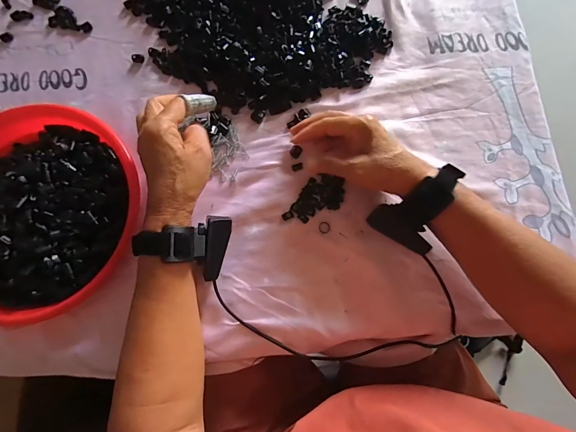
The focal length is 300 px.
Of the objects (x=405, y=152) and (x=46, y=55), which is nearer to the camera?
(x=405, y=152)

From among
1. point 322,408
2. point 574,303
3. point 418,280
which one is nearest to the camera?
point 574,303

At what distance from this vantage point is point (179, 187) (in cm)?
28.7

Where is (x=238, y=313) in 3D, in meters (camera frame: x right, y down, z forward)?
(-0.057, 0.112, 0.343)

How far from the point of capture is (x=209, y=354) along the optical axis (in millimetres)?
340

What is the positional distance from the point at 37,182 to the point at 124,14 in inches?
10.32

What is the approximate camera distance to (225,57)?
1.263 ft

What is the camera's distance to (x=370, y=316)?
344 millimetres

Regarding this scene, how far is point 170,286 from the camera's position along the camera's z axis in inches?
11.29

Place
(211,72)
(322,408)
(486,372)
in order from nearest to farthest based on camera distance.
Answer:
(322,408), (211,72), (486,372)

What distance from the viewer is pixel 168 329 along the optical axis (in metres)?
0.286

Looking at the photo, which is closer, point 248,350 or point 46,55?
point 248,350

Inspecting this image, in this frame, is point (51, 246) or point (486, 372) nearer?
point (51, 246)

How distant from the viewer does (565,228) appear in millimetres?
355

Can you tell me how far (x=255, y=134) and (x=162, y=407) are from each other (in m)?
0.311

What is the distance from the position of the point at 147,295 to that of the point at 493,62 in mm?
504

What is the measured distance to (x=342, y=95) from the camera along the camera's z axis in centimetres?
39.4

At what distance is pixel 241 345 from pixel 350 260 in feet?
0.522

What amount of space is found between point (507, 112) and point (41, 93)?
0.614 m

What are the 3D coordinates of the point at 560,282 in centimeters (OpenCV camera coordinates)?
(23.8, 5.8, 26.1)

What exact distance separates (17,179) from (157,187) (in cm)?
19.0

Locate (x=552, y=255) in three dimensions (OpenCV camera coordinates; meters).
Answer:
(0.244, 0.036, 0.275)

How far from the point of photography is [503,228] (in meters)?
0.281
